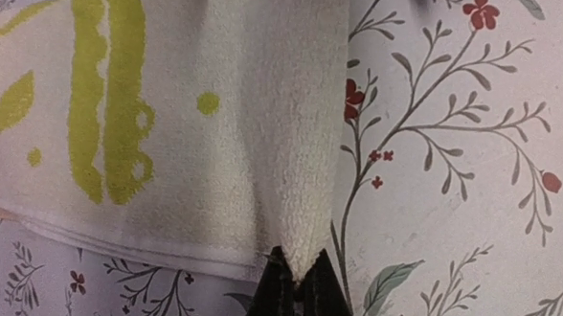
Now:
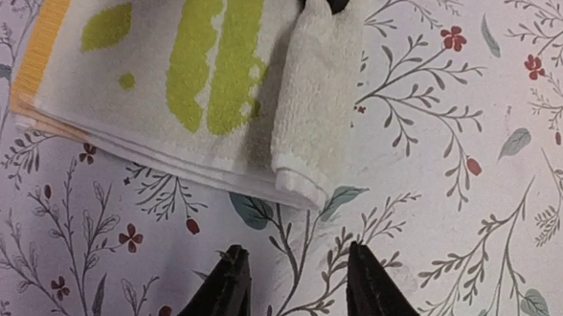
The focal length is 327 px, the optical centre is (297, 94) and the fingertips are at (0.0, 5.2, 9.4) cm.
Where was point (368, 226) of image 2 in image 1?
[433, 306]
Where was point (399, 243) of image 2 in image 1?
[476, 312]
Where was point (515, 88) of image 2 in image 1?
out of view
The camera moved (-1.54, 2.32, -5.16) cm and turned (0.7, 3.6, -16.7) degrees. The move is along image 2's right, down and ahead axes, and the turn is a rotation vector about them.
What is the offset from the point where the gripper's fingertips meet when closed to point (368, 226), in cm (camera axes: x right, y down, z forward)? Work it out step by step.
Match in image 1: (433, 306)
Lens distortion: too large to triangulate
Depth by eye ~ 14.6 cm
Right of the camera ~ 3.4 cm
Down from the camera ~ 6.4 cm
Offset = (right, down, depth) - fingertips = (3.4, 6.4, 14.6) - (0.0, 5.2, 9.4) = (3.4, 1.2, 5.2) cm
Between the fingers? no
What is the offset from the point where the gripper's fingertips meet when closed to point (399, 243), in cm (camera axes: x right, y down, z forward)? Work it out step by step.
Match in image 1: (476, 312)
Lens distortion: too large to triangulate
Depth by eye ~ 14.3 cm
Right of the camera ~ 5.0 cm
Down from the camera ~ 7.3 cm
Offset = (right, down, depth) - fingertips = (5.0, 7.3, 14.3) - (0.0, 5.2, 9.4) = (5.0, 2.1, 4.9) cm
Between the fingers? no
